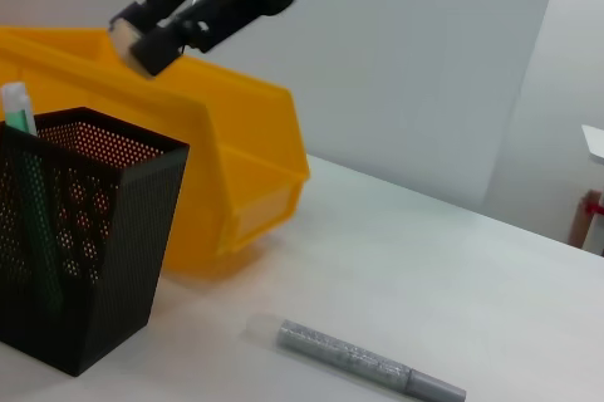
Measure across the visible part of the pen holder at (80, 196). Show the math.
True size ≈ 13.5 cm
Edge pixels: (40, 359), (99, 114)
Size in pixels = sqrt((99 - 40)^2 + (359 - 114)^2) = 252 px
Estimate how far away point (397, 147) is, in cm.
88.8
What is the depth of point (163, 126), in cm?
49.4
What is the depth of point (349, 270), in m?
0.597
